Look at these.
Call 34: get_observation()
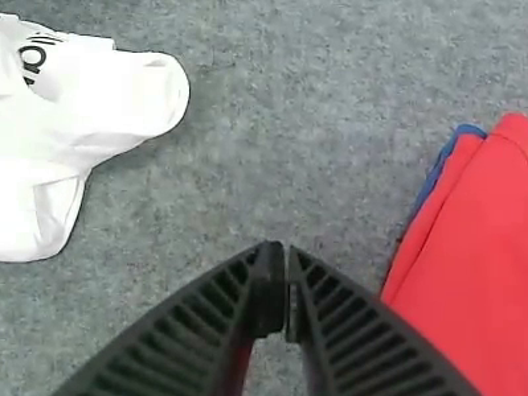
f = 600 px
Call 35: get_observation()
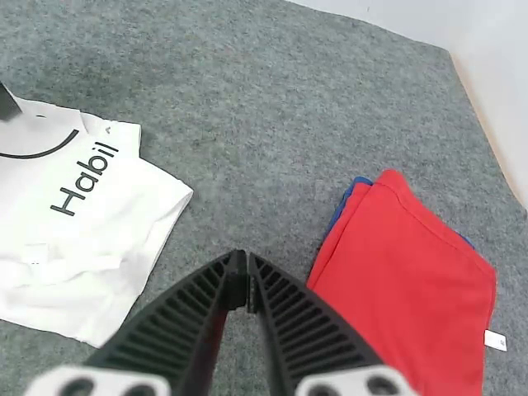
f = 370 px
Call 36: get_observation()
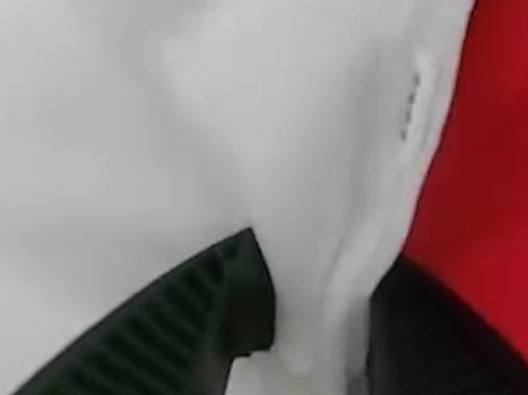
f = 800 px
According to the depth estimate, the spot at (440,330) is 10.9 centimeters from the camera.
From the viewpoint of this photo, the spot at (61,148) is 14.5 centimeters away.
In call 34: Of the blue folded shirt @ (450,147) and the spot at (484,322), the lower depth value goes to the spot at (484,322).
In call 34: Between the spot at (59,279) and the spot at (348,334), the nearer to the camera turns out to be the spot at (348,334).
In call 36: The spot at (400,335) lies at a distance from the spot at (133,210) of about 5.8 centimeters.
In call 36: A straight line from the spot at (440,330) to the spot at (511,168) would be 4.0 centimeters long.
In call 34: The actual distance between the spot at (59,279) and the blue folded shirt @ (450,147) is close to 21.6 centimeters.
